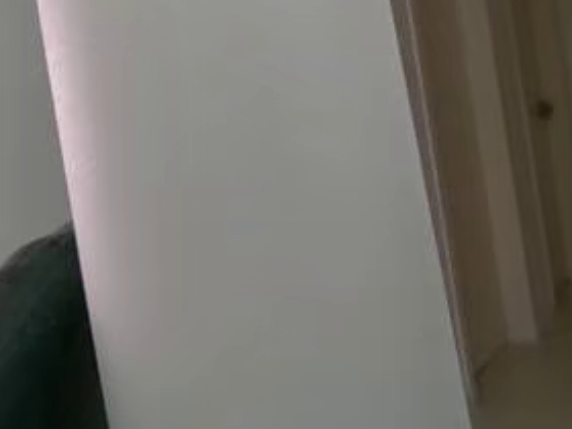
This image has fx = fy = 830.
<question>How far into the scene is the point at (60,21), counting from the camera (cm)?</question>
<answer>7.4</answer>
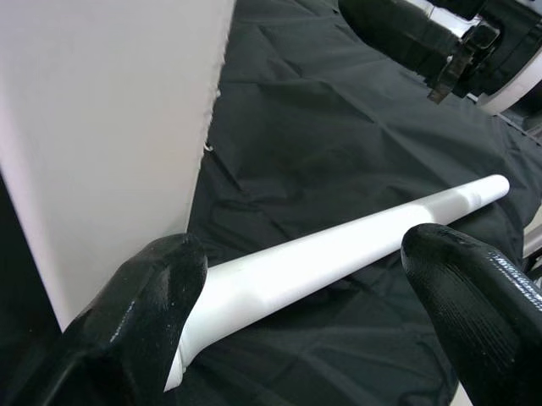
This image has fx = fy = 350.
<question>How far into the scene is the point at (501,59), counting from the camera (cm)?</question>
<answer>17.3</answer>
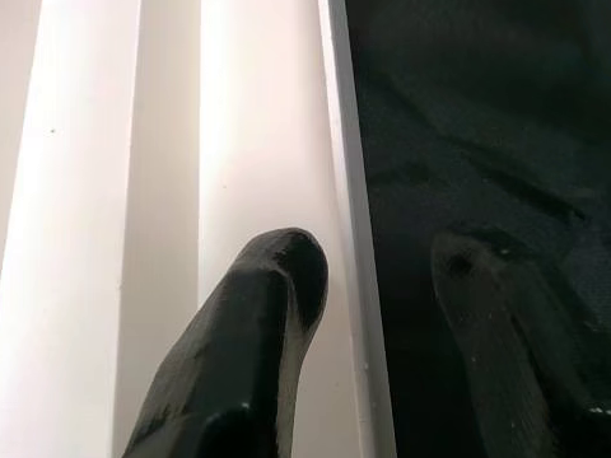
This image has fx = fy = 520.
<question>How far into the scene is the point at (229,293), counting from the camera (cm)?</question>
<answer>7.3</answer>
